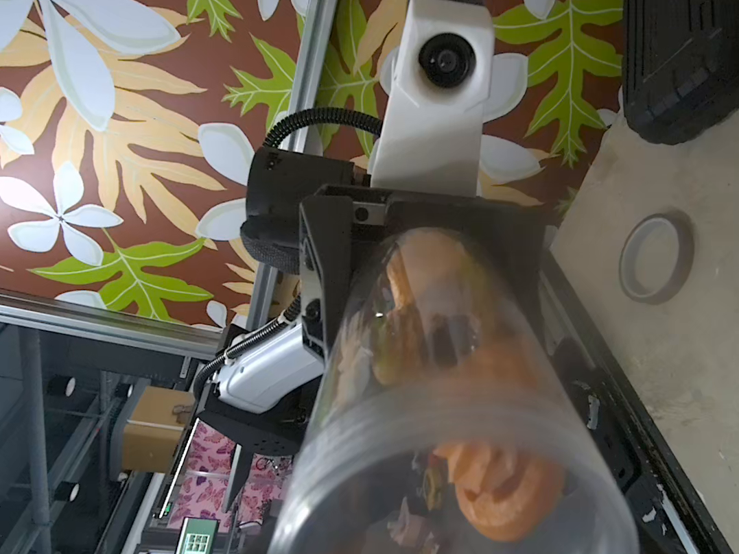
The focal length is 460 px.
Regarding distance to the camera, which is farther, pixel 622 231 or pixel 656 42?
pixel 622 231

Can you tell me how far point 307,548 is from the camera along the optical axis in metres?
0.07

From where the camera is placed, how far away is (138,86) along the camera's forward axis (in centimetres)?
62.9

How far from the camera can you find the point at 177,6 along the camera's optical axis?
58.4 cm

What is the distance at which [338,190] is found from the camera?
21.9 cm

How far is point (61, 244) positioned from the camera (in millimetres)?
738

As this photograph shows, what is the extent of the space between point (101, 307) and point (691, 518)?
2.691ft

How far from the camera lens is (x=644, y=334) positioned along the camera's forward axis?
0.45m

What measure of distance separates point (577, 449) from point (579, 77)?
673mm

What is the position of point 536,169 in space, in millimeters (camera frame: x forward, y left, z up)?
(683, -261, 155)

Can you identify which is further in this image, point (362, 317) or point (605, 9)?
point (605, 9)

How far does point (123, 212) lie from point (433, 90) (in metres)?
0.64

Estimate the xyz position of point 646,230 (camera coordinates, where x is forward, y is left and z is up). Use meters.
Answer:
(0.472, -0.310, 0.048)

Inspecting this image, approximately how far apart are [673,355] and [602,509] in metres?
0.43

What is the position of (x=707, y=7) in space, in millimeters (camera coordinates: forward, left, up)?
(370, -302, 226)

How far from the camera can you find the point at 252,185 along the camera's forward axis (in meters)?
0.28

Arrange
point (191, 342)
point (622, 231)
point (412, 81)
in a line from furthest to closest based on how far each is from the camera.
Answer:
point (191, 342) > point (622, 231) > point (412, 81)

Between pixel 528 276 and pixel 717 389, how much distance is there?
12.28 inches

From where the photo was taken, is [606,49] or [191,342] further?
[191,342]

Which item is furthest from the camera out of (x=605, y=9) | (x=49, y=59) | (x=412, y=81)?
(x=49, y=59)

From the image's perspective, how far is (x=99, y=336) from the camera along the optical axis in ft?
2.60

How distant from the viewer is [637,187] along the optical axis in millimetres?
512

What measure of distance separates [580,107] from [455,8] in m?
0.56
